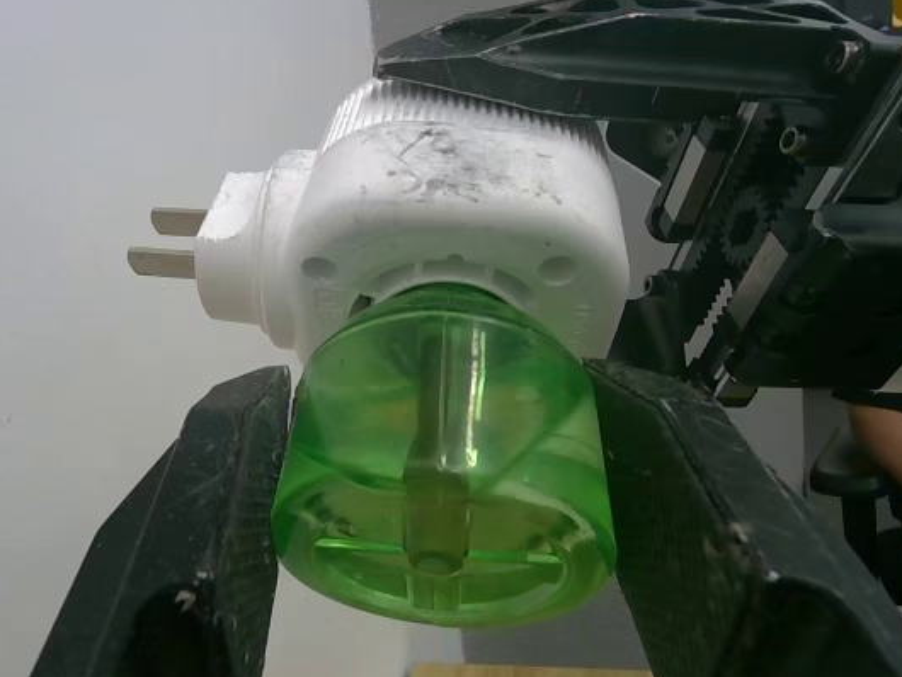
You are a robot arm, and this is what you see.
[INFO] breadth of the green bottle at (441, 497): 1.4 inches
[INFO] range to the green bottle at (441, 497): 2.8 inches
